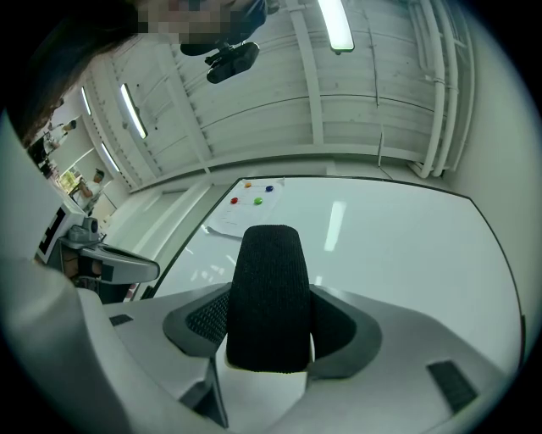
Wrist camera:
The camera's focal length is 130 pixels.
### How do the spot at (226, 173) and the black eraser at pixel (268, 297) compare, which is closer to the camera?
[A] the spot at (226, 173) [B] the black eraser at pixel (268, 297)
[B]

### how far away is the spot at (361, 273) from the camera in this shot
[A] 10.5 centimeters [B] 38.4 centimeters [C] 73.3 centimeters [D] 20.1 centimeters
[D]

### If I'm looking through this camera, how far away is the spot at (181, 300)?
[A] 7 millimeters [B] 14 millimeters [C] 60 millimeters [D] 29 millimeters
[C]

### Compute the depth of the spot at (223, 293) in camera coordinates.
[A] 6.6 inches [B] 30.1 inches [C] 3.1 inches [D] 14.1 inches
[C]

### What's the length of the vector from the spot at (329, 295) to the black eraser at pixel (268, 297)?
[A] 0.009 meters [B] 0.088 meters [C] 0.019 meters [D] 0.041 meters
[D]

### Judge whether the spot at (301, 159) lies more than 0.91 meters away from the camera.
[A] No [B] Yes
[B]

